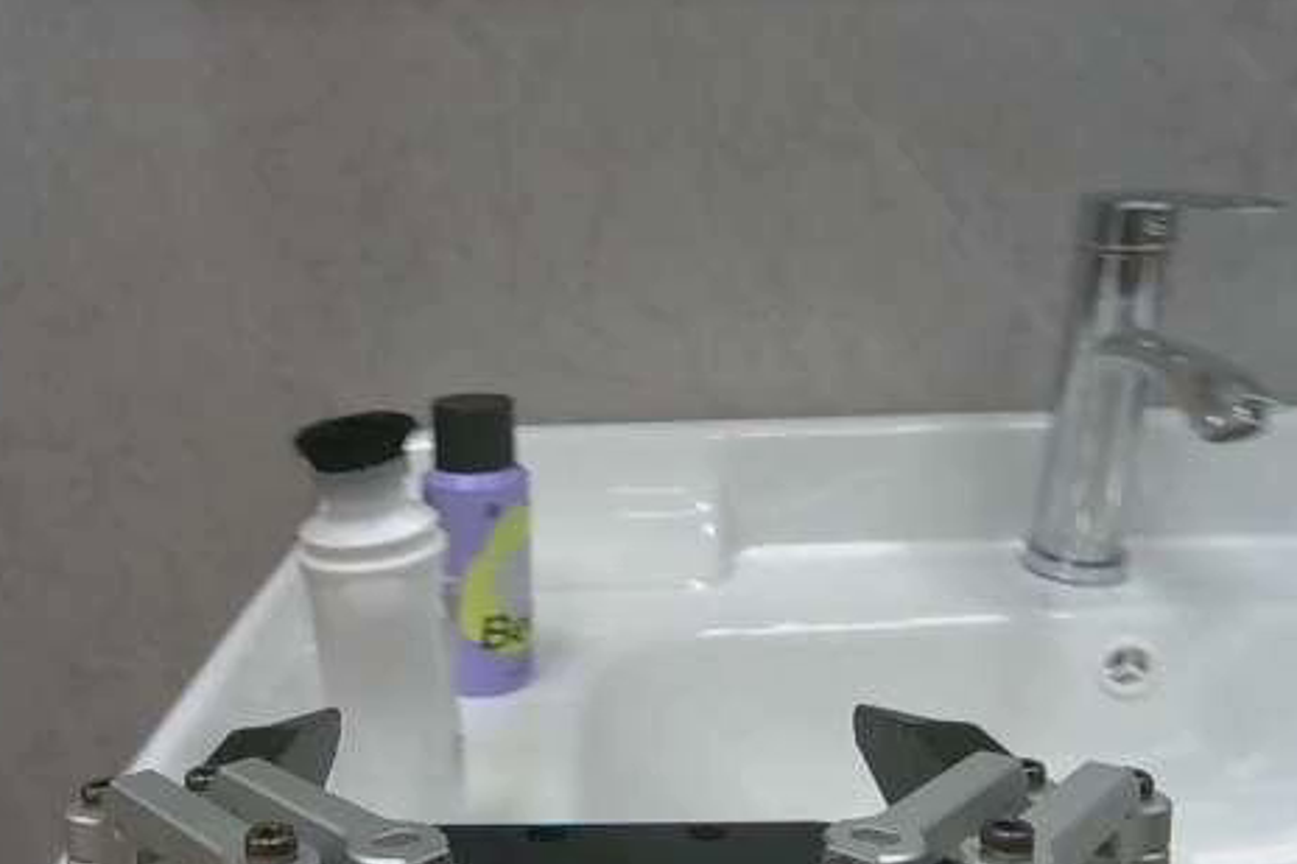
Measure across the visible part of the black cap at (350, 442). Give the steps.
True span ≈ 2.7 cm
Edges: (301, 448), (406, 436)
Span in the image = sqrt((406 - 301)^2 + (448 - 436)^2) = 106 px
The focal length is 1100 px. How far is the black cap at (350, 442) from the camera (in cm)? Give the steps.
Distance = focal length * true span / span in the image = 1100 * 2.7 / 106 = 28.0 cm
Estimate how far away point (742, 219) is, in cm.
58.6
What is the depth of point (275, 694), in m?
0.405
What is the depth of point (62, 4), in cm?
56.2
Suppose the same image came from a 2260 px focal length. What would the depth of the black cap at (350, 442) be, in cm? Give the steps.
Distance = focal length * true span / span in the image = 2260 * 2.7 / 106 = 57.6 cm
